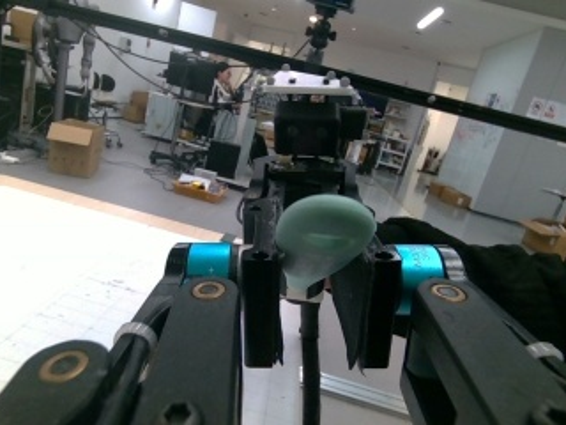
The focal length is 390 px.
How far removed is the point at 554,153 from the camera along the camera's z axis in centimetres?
454.5

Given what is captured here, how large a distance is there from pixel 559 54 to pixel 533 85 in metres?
0.420

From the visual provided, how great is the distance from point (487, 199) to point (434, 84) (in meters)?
1.597

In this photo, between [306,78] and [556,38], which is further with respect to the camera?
[556,38]

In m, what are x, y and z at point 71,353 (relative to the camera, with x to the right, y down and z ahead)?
(-0.032, 0.021, 0.056)

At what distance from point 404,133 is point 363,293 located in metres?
5.068

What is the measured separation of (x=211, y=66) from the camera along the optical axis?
3.465 meters

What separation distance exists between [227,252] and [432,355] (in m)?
0.046

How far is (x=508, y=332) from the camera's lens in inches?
2.44

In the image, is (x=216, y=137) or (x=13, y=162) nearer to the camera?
(x=13, y=162)

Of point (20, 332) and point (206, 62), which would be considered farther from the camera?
point (206, 62)

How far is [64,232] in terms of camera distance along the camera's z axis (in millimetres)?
496

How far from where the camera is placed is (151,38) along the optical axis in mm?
1107

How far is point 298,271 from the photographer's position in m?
0.092

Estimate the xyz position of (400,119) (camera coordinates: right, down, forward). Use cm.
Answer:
(144.6, -114.9, 479.9)

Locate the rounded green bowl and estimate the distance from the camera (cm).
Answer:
(324,238), 8.5 cm

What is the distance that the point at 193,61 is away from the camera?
3.478m

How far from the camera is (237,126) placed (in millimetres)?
3689
